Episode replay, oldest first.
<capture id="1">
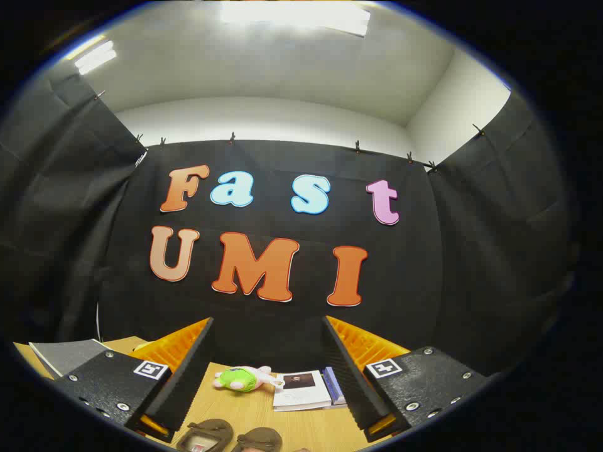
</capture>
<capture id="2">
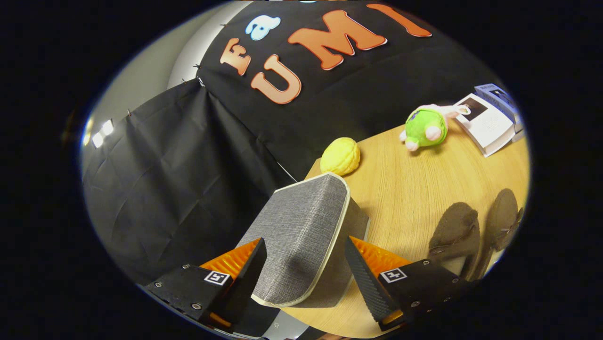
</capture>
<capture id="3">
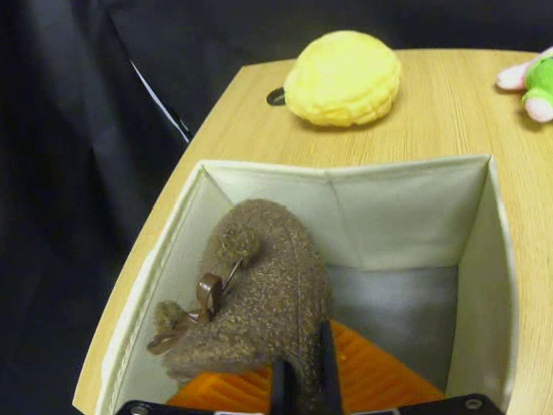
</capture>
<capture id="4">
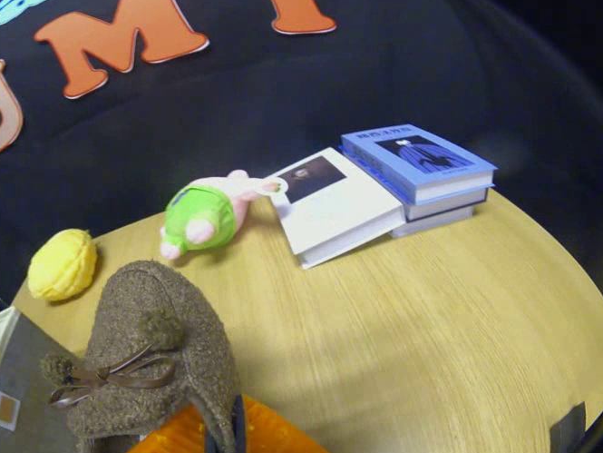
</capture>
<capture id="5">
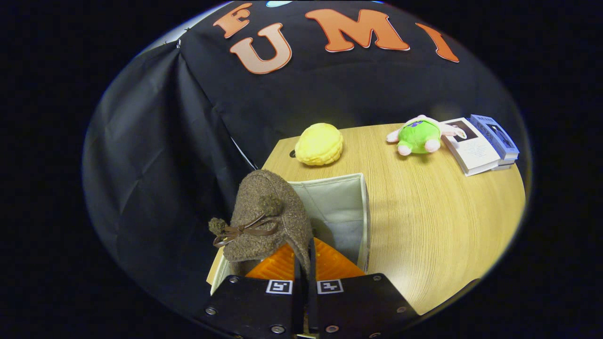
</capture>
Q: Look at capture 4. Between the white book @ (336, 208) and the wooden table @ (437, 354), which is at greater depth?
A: white book
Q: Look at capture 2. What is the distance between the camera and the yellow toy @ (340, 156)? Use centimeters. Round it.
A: 50
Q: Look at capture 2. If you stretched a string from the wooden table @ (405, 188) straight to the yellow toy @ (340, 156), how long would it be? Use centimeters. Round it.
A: 25
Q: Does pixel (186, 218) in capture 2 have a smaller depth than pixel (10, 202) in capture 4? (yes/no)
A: no
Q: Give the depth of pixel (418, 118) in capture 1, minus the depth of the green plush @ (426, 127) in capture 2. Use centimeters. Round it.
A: 185
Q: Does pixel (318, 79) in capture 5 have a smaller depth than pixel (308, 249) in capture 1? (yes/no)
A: yes
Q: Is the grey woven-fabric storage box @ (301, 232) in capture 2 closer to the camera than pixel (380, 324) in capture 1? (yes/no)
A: yes
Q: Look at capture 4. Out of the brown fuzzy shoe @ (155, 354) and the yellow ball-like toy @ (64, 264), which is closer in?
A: brown fuzzy shoe
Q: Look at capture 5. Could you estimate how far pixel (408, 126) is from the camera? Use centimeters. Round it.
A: 35
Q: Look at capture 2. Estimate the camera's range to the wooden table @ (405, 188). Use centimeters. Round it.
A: 31
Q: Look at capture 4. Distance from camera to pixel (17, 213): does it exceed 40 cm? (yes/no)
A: yes
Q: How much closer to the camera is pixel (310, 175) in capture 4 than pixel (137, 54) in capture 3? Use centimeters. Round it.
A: 23
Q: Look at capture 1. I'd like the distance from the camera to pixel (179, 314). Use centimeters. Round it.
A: 74
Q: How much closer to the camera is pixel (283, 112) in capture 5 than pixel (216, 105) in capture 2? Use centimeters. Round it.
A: 23
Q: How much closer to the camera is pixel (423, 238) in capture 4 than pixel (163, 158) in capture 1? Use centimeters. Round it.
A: 72
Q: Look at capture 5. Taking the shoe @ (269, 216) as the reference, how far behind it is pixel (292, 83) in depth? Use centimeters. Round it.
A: 44
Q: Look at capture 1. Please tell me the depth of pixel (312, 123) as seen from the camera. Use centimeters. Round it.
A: 204
